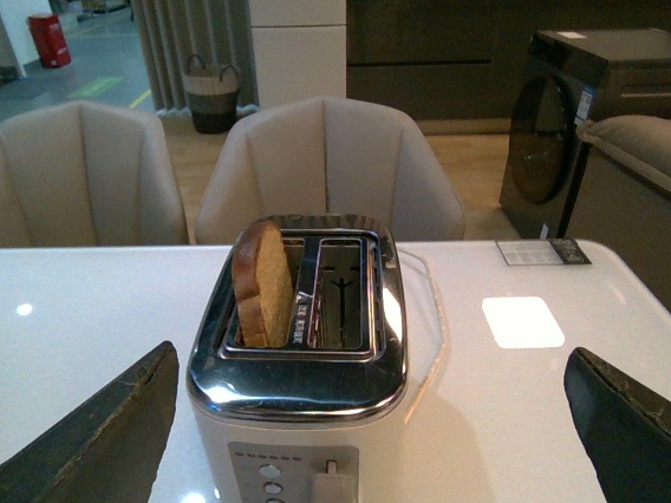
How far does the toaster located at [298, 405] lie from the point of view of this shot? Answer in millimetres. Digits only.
281
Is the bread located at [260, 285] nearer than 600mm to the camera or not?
Yes.
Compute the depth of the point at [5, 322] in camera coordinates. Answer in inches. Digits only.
24.7
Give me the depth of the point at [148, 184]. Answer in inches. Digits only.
35.7
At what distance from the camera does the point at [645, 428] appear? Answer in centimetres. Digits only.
7.7
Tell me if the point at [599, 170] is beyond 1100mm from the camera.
Yes.
